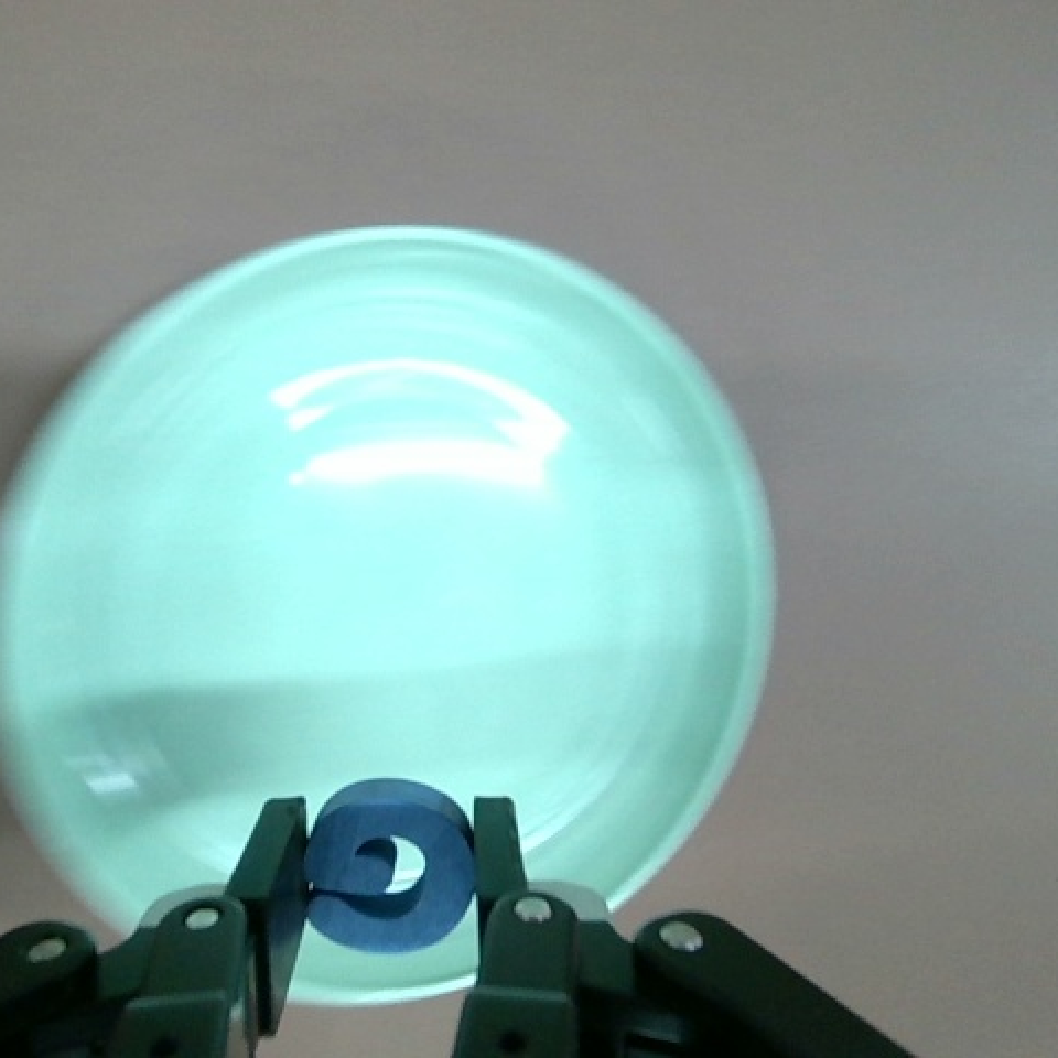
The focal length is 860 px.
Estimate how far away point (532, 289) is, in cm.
21.5
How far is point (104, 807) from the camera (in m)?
0.200
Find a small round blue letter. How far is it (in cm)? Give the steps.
Location: (362, 907)
Edges: (391, 779), (391, 953)
Size in the image = 953 − 779 = 174 px
True size ≈ 2.9 cm
Depth = focal length × true size ÷ size in the image = 860 × 2.9 ÷ 174 = 14.3 cm
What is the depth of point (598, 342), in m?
0.223
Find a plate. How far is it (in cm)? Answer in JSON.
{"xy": [373, 552], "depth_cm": 22.3}
